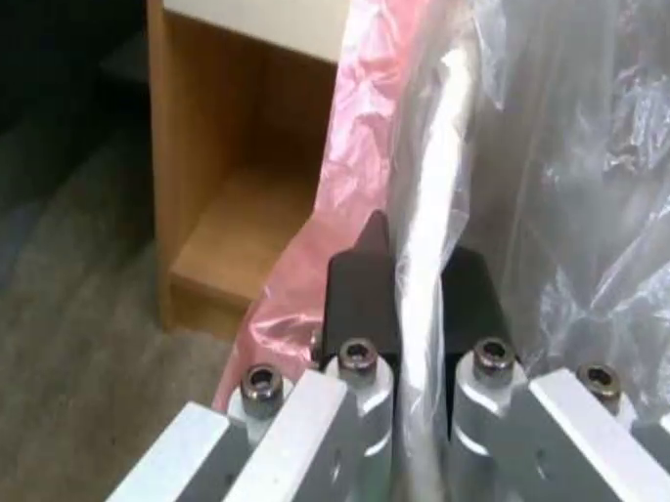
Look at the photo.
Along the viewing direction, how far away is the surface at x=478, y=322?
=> roughly 10.5 centimetres
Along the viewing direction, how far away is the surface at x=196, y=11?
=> roughly 37.8 centimetres
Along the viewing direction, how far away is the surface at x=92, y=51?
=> roughly 46.4 centimetres
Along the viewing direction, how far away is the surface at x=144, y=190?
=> roughly 67.8 centimetres
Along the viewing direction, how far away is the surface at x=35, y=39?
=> roughly 38.4 centimetres
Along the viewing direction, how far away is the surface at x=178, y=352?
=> roughly 53.2 centimetres
